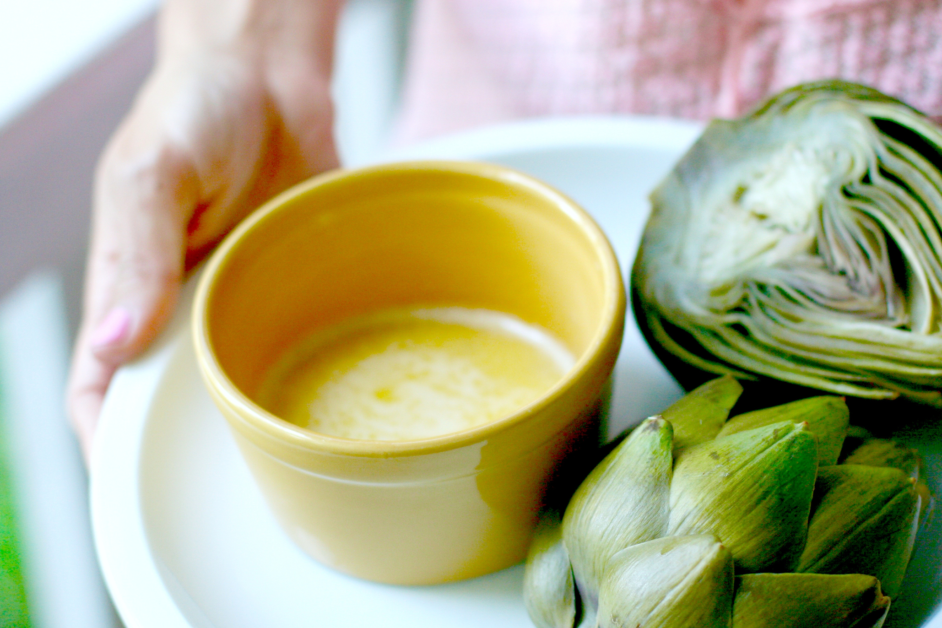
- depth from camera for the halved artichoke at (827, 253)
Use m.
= 0.358
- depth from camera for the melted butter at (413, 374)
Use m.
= 0.389
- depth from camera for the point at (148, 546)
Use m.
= 0.342
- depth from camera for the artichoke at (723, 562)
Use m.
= 0.299
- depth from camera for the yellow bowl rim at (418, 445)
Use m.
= 0.314
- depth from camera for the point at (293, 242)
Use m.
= 0.378
